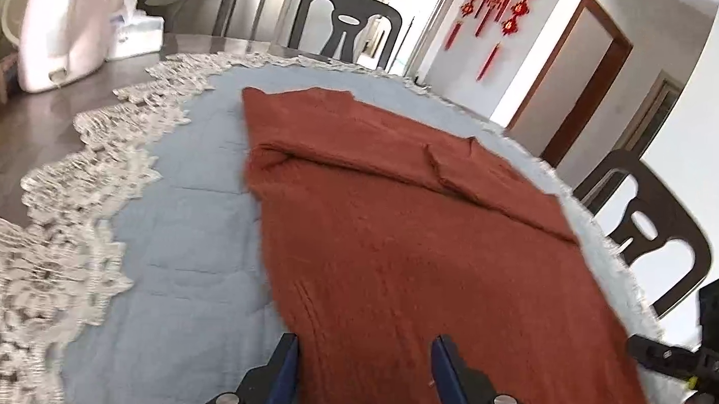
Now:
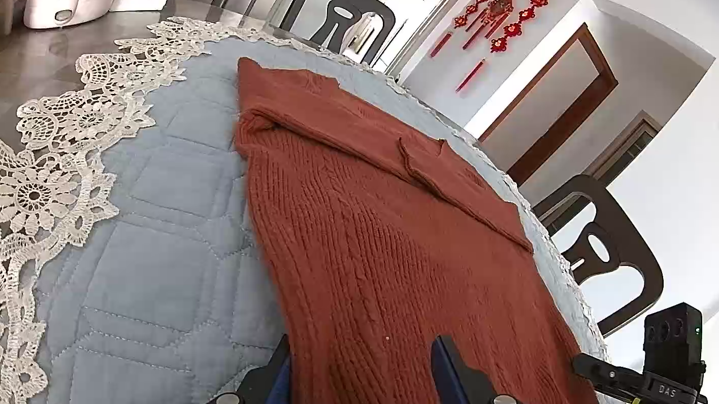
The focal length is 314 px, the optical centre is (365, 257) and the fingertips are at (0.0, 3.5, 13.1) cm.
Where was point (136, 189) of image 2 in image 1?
[148, 254]
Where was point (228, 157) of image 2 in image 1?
[242, 201]
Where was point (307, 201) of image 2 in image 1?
[331, 237]
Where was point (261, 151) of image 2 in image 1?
[276, 188]
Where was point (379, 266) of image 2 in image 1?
[416, 297]
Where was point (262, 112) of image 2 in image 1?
[272, 145]
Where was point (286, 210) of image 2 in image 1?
[308, 251]
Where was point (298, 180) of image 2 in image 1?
[319, 214]
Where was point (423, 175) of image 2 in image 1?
[455, 182]
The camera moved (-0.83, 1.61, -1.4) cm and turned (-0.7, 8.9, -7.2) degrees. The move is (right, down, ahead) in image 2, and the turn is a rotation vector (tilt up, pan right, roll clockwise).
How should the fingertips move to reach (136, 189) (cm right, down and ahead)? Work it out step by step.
In image 1: (148, 254)
Lens distortion: too large to triangulate
Depth by eye ≈ 11.9 cm
Right of the camera ≈ -11.1 cm
Down from the camera ≈ -3.3 cm
Offset = (right, down, depth) − fingertips = (-11.1, -3.3, 11.9) − (0.0, 3.5, 13.1) = (-11.1, -6.8, -1.2) cm
Between the fingers? no
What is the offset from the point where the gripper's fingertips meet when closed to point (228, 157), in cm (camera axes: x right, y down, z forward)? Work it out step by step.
In image 1: (242, 201)
Lens distortion: too large to triangulate
Depth by eye ≈ 17.0 cm
Right of the camera ≈ -8.3 cm
Down from the camera ≈ -6.0 cm
Offset = (right, down, depth) − fingertips = (-8.3, -6.0, 17.0) − (0.0, 3.5, 13.1) = (-8.3, -9.5, 3.9) cm
Between the fingers? no
